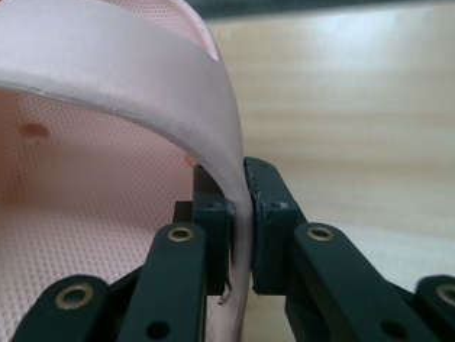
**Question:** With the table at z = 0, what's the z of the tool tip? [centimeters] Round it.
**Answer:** 11 cm

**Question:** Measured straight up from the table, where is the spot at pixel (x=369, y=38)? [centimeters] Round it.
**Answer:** 0 cm

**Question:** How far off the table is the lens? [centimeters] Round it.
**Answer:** 21 cm

